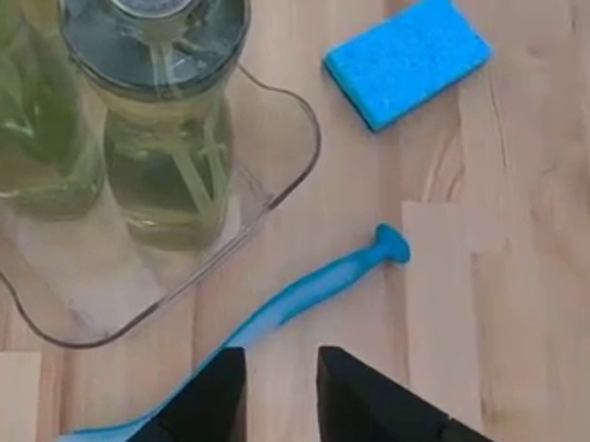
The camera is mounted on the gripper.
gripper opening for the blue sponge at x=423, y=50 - 6.2 centimetres.
